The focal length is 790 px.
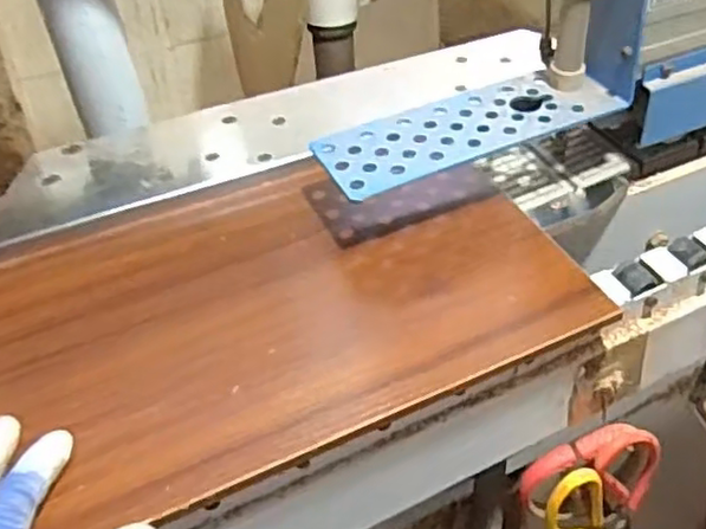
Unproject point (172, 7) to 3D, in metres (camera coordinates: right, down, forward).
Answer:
(-0.504, -0.723, 2.231)

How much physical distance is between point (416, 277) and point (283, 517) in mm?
170

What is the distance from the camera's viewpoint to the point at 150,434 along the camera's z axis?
1.505ft

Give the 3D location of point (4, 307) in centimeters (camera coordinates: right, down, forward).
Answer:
(-21.5, 2.4, 53.1)

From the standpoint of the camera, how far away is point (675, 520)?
3.772ft

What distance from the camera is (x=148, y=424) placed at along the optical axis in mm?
465

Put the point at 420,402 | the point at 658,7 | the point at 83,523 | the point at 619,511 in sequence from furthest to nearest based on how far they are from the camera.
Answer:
the point at 619,511, the point at 658,7, the point at 420,402, the point at 83,523

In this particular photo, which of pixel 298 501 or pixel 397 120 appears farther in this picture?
pixel 397 120

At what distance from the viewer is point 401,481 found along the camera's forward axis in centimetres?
50.4

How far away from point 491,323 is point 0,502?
0.268 m

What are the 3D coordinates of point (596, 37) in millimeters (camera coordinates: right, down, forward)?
(183, -171, 564)

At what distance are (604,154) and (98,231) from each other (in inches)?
15.56

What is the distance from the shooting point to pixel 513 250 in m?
0.549

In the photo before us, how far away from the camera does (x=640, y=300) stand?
20.49 inches

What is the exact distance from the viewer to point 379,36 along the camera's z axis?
2.657 m

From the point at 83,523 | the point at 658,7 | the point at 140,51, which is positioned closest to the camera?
the point at 83,523

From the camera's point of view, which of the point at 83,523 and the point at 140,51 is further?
the point at 140,51

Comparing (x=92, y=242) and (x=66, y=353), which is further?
(x=92, y=242)

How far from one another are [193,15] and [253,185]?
5.918ft

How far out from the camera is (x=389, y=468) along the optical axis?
495 millimetres

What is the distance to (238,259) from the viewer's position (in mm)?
555

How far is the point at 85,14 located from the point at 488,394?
47.1 cm

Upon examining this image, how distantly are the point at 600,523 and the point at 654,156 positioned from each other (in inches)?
11.35
